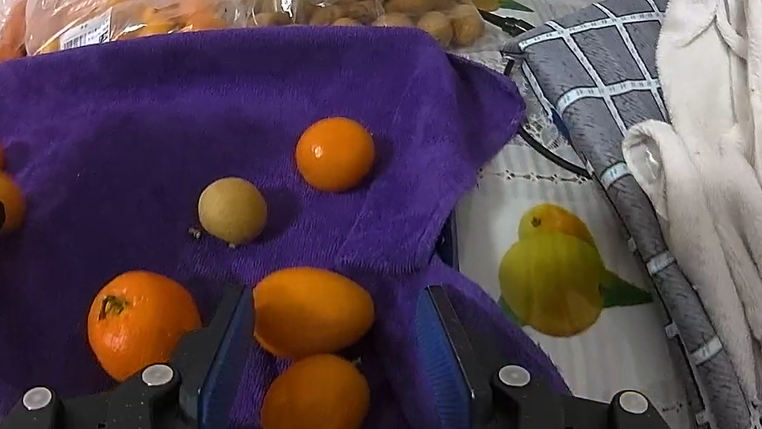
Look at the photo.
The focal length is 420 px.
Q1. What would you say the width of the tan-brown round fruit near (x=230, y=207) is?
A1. ~2.8 cm.

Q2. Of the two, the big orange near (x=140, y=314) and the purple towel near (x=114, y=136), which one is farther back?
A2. The purple towel.

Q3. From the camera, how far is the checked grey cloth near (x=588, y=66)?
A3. ~17.7 cm.

